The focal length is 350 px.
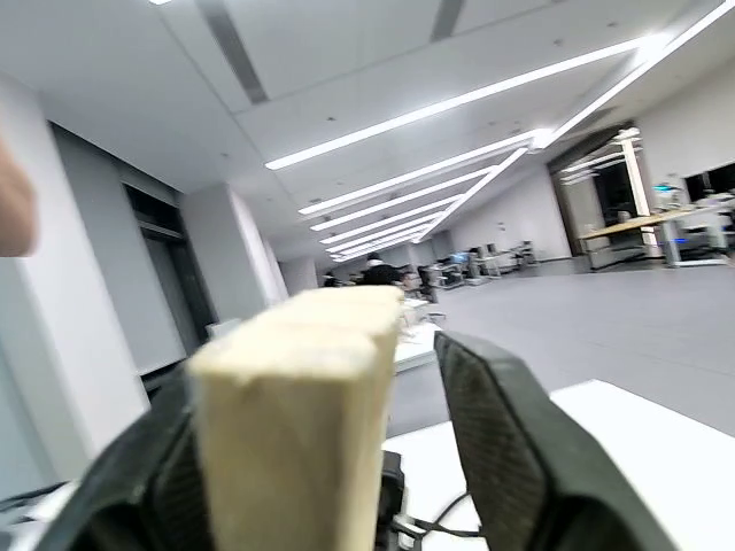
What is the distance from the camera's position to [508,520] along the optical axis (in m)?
0.064

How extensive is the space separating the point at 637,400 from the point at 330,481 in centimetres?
83.0

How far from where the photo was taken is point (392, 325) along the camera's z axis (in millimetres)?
78

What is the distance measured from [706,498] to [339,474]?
606 mm

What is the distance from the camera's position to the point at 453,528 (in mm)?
506

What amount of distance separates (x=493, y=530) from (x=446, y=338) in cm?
4.4

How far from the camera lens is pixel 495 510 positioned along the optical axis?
0.069 meters

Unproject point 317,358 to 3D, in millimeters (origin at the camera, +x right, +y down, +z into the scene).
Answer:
(-8, 10, 63)

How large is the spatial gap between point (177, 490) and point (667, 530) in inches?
22.72

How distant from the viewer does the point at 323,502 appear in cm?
6.3

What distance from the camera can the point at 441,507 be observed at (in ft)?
1.826

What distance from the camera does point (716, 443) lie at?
19.84 inches

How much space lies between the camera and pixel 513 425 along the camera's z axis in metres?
0.062

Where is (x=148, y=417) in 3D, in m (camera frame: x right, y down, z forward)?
(-0.039, 0.021, 0.063)

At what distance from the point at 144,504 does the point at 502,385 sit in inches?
2.49

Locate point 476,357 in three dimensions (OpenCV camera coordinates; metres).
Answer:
(0.025, 0.012, 0.076)

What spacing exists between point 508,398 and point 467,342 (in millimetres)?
21

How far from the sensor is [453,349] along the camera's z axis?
0.088 metres
